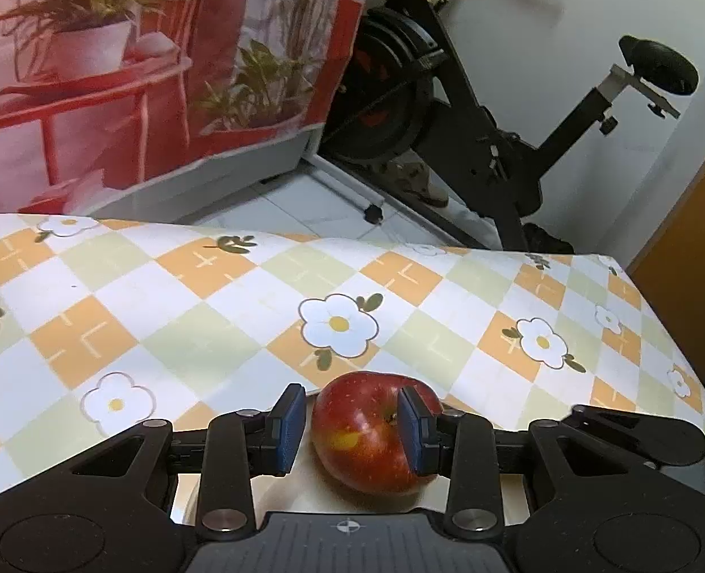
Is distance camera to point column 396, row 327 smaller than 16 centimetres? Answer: no
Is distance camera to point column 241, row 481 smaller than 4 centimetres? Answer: no
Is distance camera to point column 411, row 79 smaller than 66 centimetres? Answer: no
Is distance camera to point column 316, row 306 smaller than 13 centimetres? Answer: no
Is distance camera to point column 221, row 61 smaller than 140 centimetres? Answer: yes
